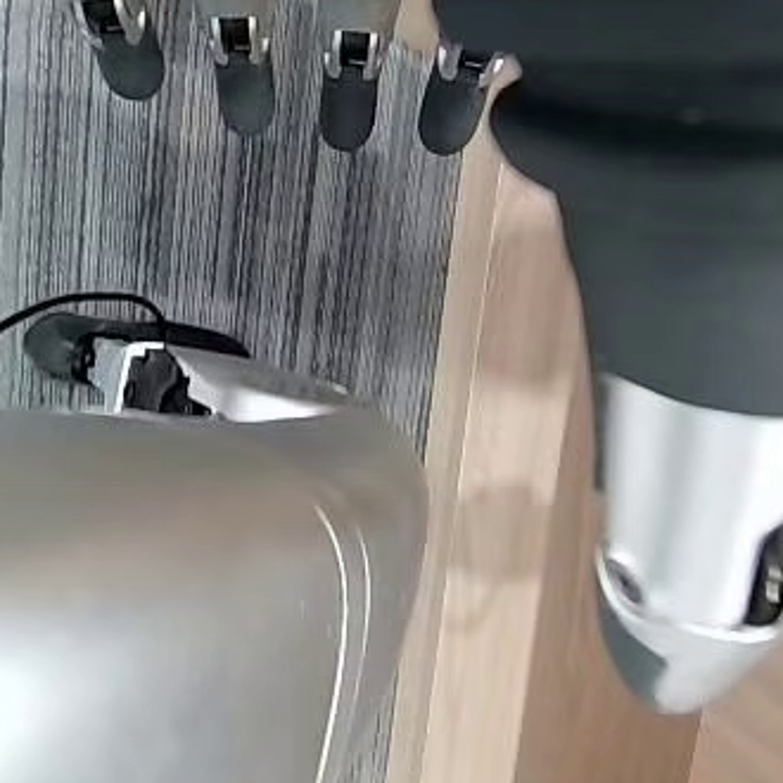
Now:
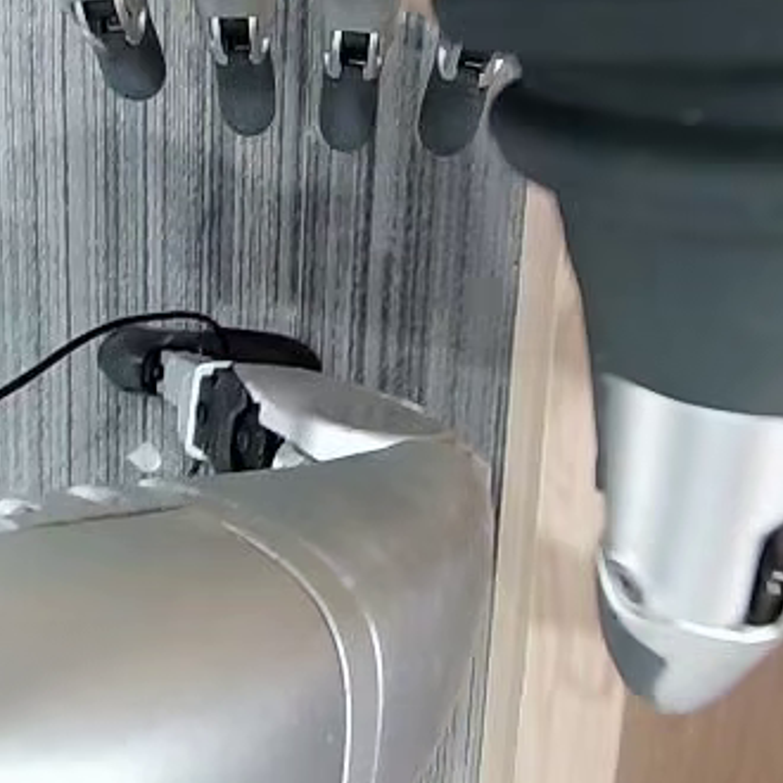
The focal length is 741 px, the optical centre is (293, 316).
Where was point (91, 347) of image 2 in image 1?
[18, 330]
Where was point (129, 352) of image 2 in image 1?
[59, 336]
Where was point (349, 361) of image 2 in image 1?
[281, 359]
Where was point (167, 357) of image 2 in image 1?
[99, 343]
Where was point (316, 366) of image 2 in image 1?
[249, 357]
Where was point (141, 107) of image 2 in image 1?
[89, 89]
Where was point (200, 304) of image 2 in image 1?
[134, 292]
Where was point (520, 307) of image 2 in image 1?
[447, 315]
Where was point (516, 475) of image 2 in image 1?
[435, 477]
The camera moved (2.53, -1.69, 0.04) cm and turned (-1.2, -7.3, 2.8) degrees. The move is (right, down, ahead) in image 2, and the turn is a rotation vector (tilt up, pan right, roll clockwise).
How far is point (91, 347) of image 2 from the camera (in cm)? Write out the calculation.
In image 1: (18, 330)
Lens distortion: small
With the camera's turn undone = (18, 330) rotated by (1.2, 7.3, -2.8) degrees = (122, 325)
Shift in x = 122 - 91 = 31 px
Pixels from centre = 122 - 293 = -171 px
Depth = (focal length * move right - pixels from centre * move ahead) / shift = (741 * 2.53 - (-171) * 0.04) / 31 = (1874.73 - (-6.84)) / 31 = 1881.57 / 31 = 60.7 cm
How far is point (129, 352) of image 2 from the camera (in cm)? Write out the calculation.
In image 1: (59, 336)
Lens distortion: small
With the camera's turn undone = (59, 336) rotated by (1.2, 7.3, -2.8) degrees = (160, 329)
Shift in x = 160 - 129 = 31 px
Pixels from centre = 160 - 293 = -133 px
Depth = (focal length * move right - pixels from centre * move ahead) / shift = (741 * 2.53 - (-133) * 0.04) / 31 = (1874.73 - (-5.32)) / 31 = 1880.05 / 31 = 60.6 cm
